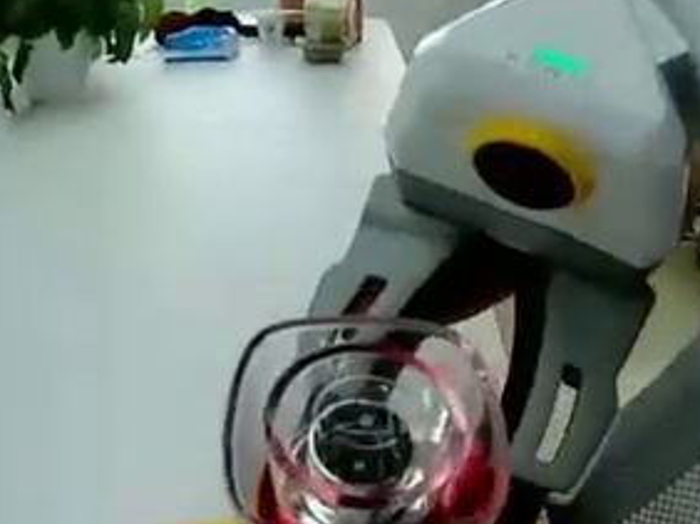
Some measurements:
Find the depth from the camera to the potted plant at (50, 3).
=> Depth: 59.2 cm.
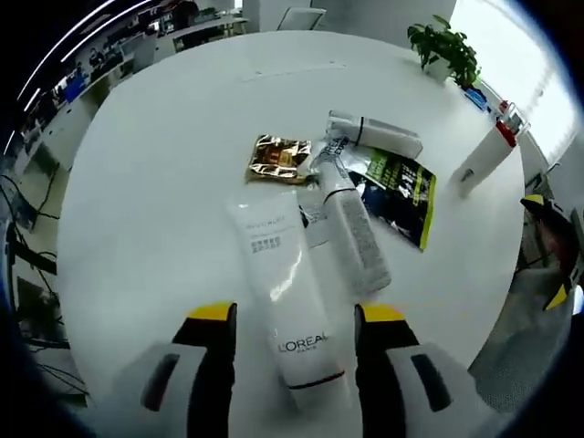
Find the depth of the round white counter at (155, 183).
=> Depth: 18.2 cm.
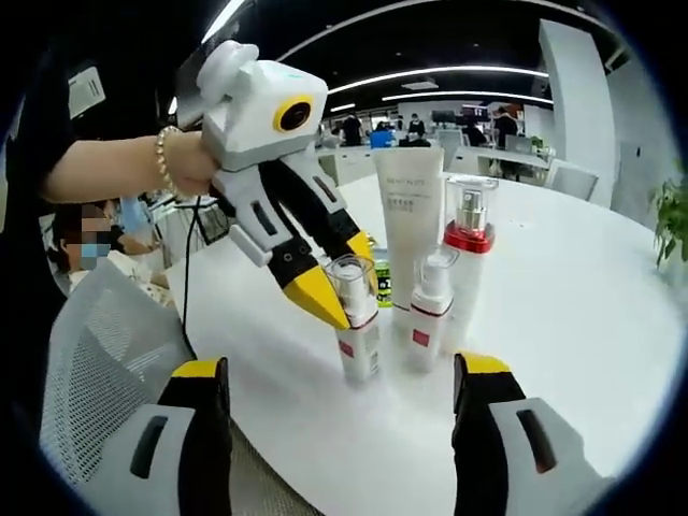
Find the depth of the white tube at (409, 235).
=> Depth: 18.8 cm.
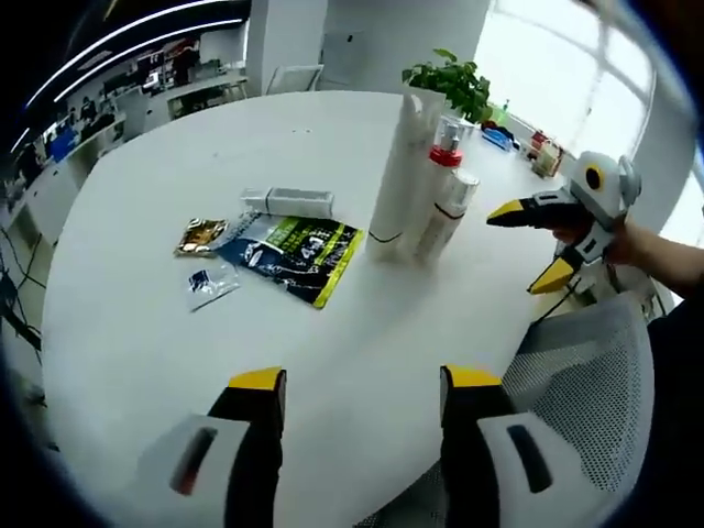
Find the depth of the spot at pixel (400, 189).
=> Depth: 19.5 cm.
